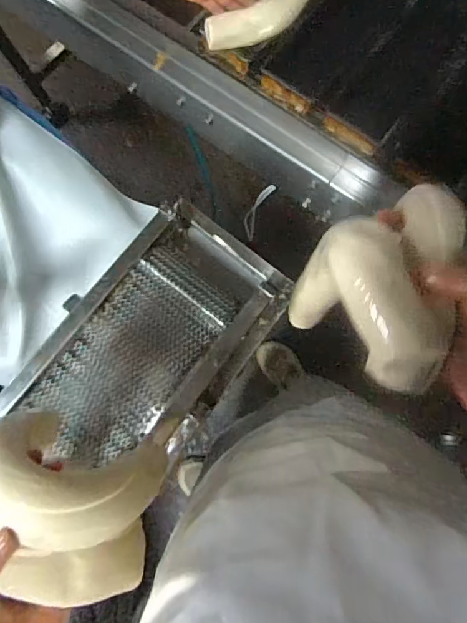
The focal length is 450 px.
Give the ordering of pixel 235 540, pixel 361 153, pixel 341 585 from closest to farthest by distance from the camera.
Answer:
pixel 341 585 < pixel 235 540 < pixel 361 153

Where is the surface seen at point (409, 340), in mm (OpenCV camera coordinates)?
(107, 13, 279)

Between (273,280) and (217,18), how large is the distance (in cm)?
41.3

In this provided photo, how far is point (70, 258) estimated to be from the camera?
2.588 ft

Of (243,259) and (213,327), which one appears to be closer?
(213,327)

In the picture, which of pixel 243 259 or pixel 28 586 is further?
pixel 243 259

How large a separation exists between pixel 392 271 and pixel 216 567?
21.2 cm

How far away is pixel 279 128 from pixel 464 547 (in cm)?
53.1

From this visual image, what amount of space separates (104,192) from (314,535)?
0.655 m

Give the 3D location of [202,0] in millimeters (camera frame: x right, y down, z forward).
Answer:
(-44, -429, 535)

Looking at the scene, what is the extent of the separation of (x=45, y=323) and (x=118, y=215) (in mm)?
219

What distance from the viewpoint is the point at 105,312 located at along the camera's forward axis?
0.656 metres

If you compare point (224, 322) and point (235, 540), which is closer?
point (235, 540)

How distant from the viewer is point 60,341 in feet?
2.115

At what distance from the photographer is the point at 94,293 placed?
65.3 centimetres

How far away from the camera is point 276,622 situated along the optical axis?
256 mm

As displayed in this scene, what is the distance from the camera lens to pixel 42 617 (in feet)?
1.232

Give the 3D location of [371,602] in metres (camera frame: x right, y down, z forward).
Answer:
(0.067, 0.132, 0.251)

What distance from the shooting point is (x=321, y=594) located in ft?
0.863

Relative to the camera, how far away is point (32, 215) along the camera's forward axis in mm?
749

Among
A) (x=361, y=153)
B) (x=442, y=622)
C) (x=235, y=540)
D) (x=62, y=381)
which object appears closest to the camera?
(x=442, y=622)

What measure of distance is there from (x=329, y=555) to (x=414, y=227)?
21.7cm

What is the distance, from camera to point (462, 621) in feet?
0.755
